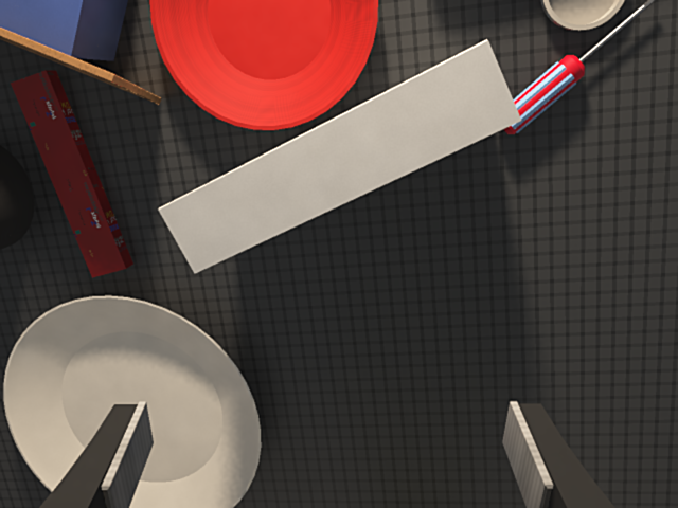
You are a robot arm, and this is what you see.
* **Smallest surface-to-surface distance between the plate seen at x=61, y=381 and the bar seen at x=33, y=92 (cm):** 1.9
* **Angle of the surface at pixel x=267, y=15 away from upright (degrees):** 90
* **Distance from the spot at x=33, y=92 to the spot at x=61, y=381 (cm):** 26.3
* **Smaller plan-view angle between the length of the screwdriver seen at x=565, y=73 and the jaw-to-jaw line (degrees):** 43
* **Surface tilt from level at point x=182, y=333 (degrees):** 28
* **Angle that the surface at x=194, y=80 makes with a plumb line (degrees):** 56
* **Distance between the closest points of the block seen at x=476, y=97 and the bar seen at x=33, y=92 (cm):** 11.6
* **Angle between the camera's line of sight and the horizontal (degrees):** 72
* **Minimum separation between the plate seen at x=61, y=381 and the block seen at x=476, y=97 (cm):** 9.9
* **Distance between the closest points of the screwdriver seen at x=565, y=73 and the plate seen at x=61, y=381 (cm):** 28.2
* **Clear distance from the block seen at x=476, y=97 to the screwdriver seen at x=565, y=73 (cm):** 0.5
